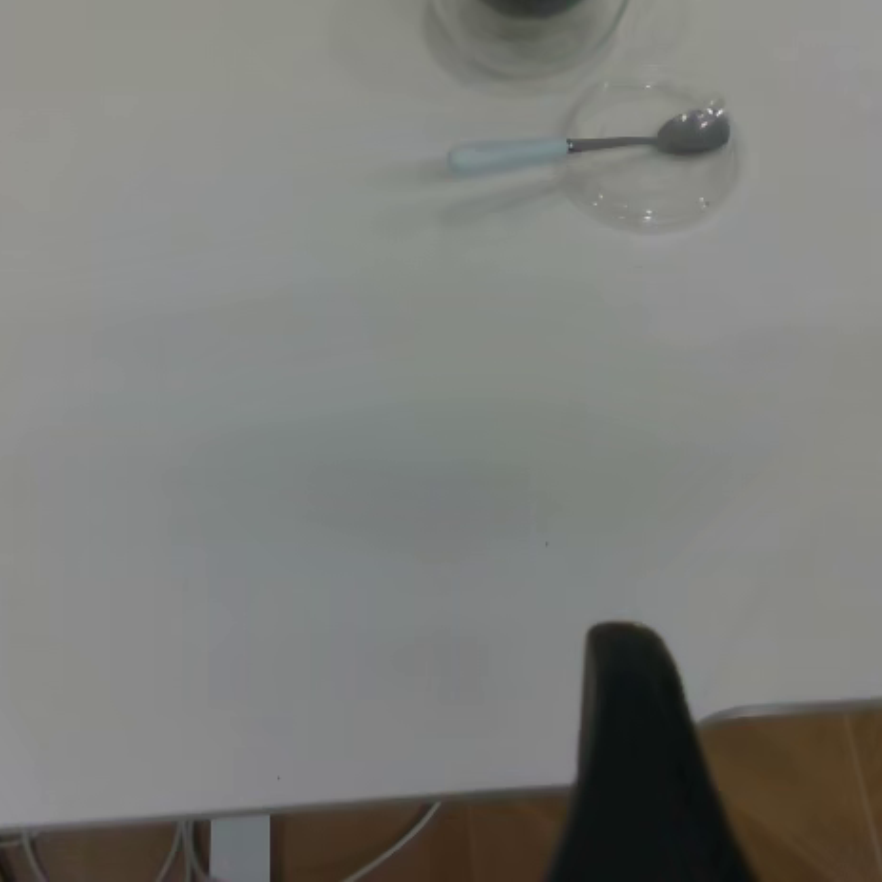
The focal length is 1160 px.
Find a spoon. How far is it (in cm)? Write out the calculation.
Pixel: (704, 130)
Edge pixels: (450, 168), (729, 126)
Span in the image = √((729 − 450)² + (168 − 126)²) = 282 px
Real span ≈ 13.8 cm
Depth = focal length × real span ÷ span in the image = 1160 × 13.8 ÷ 282 = 56.8 cm
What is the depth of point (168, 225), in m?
0.566
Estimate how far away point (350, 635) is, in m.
0.479
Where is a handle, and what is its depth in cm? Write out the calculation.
Pixel: (479, 158)
Edge pixels: (447, 161), (566, 149)
Span in the image = √((566 − 447)² + (161 − 149)²) = 120 px
Real span ≈ 5.9 cm
Depth = focal length × real span ÷ span in the image = 1160 × 5.9 ÷ 120 = 57.0 cm
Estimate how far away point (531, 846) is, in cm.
135.5
